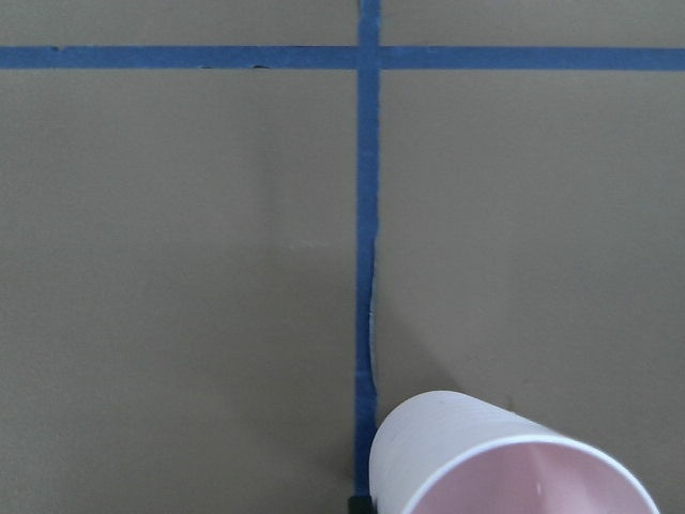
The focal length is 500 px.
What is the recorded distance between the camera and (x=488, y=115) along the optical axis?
0.216 metres

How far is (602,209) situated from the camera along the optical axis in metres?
0.216

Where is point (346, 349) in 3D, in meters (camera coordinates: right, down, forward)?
(0.001, 0.039, 0.215)

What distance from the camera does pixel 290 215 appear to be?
0.706ft

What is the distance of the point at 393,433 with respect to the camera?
19.6 cm

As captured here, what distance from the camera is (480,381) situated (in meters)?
0.215

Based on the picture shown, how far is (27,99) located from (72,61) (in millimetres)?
25

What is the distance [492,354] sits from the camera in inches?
8.47

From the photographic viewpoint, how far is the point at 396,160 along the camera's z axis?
21.5 centimetres

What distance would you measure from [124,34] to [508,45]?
16.7 centimetres

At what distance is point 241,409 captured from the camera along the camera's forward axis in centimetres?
21.4

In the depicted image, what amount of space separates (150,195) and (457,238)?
0.439 ft

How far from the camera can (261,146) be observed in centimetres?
21.5

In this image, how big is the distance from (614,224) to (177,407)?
0.205 m

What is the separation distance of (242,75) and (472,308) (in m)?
0.142

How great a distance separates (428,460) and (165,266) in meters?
0.133

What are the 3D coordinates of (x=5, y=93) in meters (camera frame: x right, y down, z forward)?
(-0.146, -0.072, 0.215)

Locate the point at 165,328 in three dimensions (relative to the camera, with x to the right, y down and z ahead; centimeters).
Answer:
(-7.6, 2.9, 21.4)
